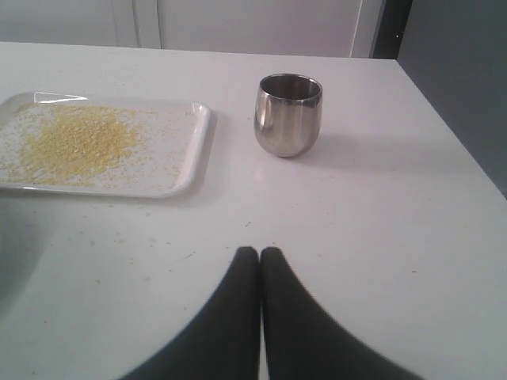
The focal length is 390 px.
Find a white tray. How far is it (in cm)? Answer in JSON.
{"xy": [159, 170], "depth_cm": 42.0}
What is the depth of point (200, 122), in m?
0.503
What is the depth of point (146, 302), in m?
0.291
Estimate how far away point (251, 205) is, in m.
0.384
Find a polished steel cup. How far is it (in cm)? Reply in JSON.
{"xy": [296, 91], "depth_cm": 45.3}
